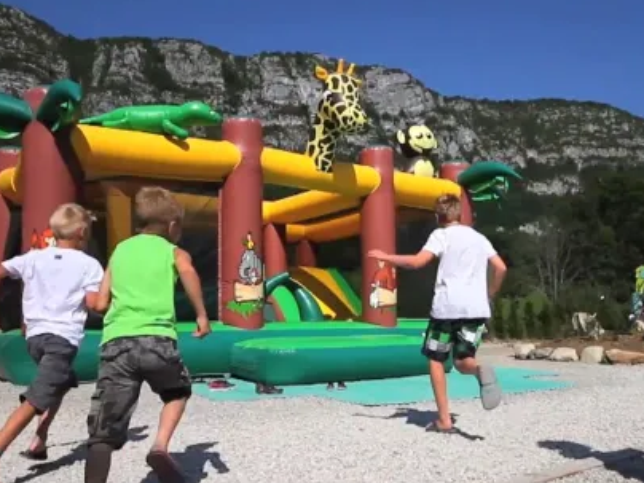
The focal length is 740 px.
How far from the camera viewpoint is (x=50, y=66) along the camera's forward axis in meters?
60.5

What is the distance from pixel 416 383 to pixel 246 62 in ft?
218

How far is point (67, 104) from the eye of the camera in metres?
6.83

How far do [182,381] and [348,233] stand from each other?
30.4 ft

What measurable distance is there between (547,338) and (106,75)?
55.0 metres

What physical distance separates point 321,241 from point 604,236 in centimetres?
3084

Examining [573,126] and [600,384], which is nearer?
[600,384]

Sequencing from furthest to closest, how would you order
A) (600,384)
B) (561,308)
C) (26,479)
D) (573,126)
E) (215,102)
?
(573,126), (215,102), (561,308), (600,384), (26,479)

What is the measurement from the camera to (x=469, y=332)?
400cm

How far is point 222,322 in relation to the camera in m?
7.87

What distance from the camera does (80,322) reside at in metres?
3.30

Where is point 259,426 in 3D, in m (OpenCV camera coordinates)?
(-0.38, 1.12, 4.47)

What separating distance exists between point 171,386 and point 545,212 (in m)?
46.3

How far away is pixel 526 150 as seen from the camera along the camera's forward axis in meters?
71.8

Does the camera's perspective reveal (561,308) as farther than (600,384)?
Yes

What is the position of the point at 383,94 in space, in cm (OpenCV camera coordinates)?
(614, -1458, 7387)

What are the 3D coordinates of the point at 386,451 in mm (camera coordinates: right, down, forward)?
(313, 1018, 3528)

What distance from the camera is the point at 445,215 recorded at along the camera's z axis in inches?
163

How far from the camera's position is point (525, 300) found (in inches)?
591

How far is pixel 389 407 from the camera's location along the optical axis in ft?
17.2

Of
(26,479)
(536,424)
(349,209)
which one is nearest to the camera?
(26,479)

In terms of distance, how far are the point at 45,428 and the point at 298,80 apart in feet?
219

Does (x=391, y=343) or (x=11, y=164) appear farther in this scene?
(x=11, y=164)
